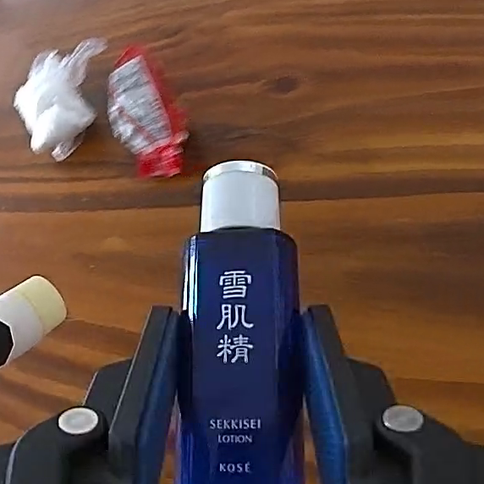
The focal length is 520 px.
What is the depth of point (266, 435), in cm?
10.0
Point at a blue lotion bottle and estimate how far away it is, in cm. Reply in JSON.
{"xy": [239, 357], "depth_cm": 10.8}
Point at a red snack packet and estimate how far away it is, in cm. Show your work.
Pixel: (145, 117)
Opposite edges: (113, 133), (173, 99)
Span in the image = sqrt((173 - 113)**2 + (133 - 99)**2) = 69 px
True span ~ 3.9 cm
Depth = focal length * true span / span in the image = 520 * 3.9 / 69 = 29.4 cm
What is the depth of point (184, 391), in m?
0.11
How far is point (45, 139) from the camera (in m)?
0.31
